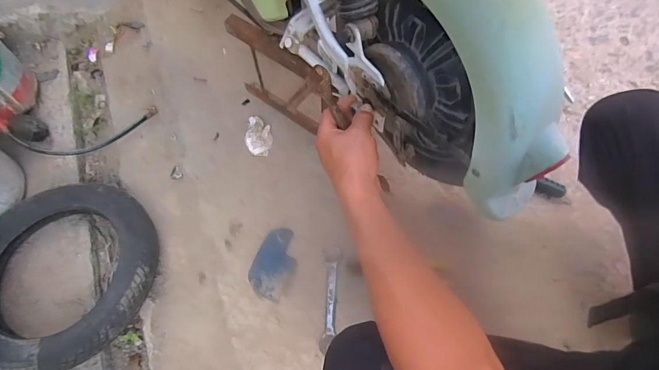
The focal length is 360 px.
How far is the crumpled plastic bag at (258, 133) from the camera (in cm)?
84.0
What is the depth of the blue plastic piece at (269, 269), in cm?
72.3
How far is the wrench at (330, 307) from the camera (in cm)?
67.5
